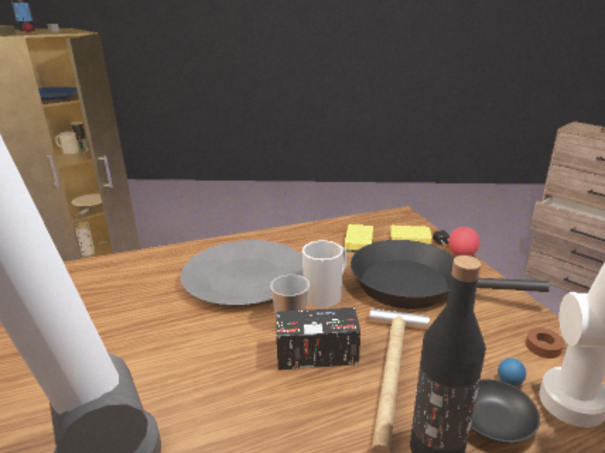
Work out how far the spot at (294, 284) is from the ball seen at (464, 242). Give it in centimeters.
43.4 cm.
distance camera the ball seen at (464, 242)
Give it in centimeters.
108.5 cm.
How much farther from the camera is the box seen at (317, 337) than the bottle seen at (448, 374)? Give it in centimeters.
22.9 cm.
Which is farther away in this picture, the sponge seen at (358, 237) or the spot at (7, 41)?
The spot at (7, 41).
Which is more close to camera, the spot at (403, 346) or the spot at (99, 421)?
The spot at (99, 421).
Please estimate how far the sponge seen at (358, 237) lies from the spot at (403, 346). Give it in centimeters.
37.6 cm.
